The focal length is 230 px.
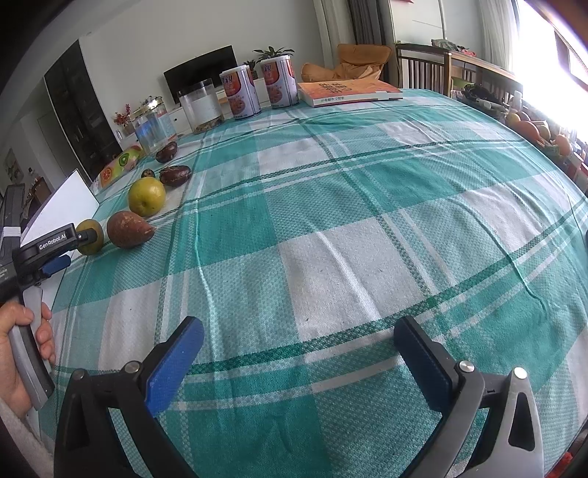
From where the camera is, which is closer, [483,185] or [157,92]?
[483,185]

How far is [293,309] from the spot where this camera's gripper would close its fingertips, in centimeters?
0.6

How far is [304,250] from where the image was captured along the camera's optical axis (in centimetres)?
15.3

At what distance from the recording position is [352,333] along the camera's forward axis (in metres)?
0.112

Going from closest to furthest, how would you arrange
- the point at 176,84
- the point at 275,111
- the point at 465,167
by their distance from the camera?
the point at 465,167 < the point at 275,111 < the point at 176,84

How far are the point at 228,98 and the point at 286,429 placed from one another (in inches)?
20.68

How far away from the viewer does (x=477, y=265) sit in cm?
11.8

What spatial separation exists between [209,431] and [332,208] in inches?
6.92

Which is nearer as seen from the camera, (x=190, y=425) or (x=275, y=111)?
(x=190, y=425)

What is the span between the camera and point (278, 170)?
0.227 meters

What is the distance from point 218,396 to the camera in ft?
0.324

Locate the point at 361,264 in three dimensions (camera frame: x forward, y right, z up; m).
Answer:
(0.138, 0.040, -0.007)

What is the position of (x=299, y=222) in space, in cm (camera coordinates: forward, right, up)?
(17.3, 0.2, 2.4)

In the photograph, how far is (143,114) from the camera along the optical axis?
0.333 meters

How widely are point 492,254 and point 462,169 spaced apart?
11.9 centimetres

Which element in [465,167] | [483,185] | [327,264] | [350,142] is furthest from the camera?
[350,142]

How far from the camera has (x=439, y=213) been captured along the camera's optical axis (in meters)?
0.153

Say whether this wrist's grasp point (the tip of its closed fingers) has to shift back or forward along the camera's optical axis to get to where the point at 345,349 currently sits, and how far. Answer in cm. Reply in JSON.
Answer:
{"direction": "back", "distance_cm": 2.2}

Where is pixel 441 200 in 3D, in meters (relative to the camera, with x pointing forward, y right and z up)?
(0.161, 0.123, 0.044)

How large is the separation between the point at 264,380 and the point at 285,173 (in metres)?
0.190

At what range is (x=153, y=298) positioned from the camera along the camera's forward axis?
5.90 inches

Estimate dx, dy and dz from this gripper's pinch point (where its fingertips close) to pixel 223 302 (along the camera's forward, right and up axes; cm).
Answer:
(0.9, -4.9, 0.5)

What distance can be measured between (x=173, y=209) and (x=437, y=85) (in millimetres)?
2117

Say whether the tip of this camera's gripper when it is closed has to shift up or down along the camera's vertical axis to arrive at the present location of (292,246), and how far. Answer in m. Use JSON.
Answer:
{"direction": "up", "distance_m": 0.041}

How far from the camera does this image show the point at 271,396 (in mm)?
97

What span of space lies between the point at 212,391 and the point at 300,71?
2.947 metres

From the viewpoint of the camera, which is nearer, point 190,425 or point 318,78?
point 190,425
